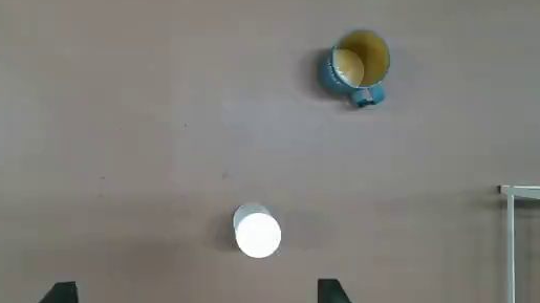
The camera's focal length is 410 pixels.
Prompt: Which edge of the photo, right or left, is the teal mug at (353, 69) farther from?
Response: left

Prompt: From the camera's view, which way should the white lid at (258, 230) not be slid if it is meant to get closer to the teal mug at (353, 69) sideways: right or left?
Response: left

